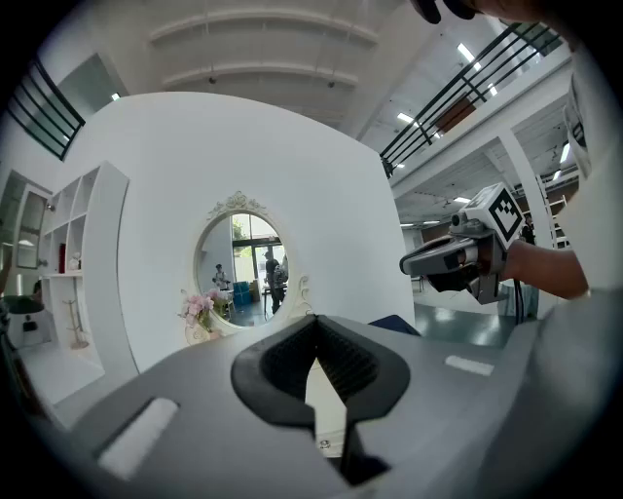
Does pixel (325,126) sit beyond the 200 cm mark from the camera?
A: Yes
B: No
=> B
Does pixel (368,344) sit beyond the 5 cm mark from the camera?
A: No
B: Yes
=> B
Does pixel (403,185) sit beyond the 100 cm mark from the camera?
A: Yes
B: No
=> A
Does pixel (310,234) sit beyond the 37 cm mark from the camera?
A: No
B: Yes
=> B
Does pixel (384,228) sit beyond the 140 cm mark from the camera?
A: No
B: Yes
=> A
